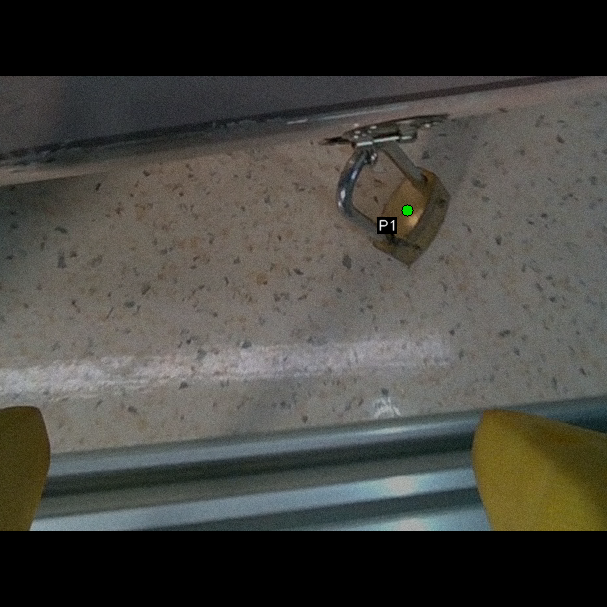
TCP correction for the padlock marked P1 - right 4.9 cm, then up 0.7 cm
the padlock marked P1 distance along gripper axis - 9.0 cm
